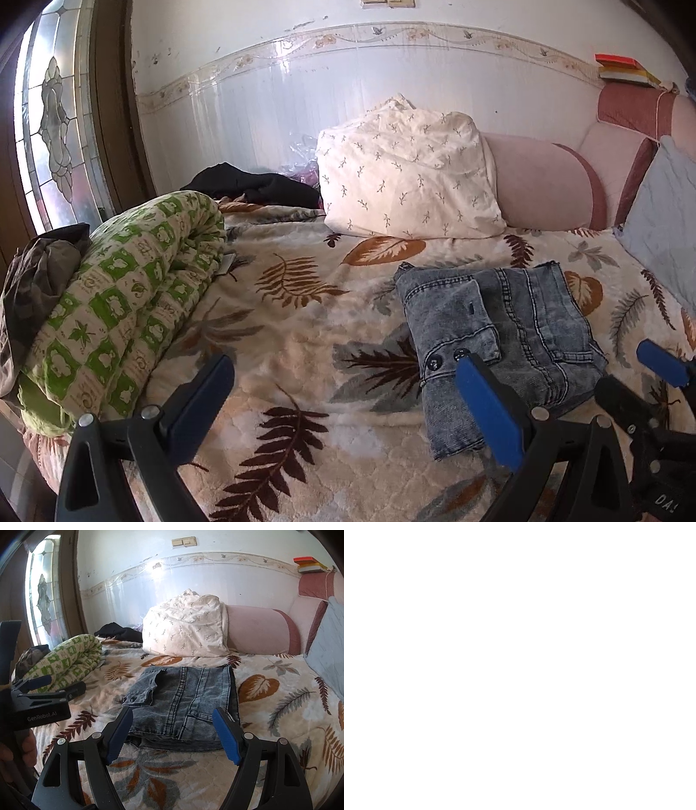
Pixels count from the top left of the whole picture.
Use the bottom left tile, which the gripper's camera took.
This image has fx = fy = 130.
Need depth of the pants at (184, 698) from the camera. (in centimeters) 24.7 cm
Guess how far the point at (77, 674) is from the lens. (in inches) 17.0 in
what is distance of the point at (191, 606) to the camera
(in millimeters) 559 mm
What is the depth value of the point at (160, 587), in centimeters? 78.2 cm
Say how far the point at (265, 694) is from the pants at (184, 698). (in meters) 0.228 m
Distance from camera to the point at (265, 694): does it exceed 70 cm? No
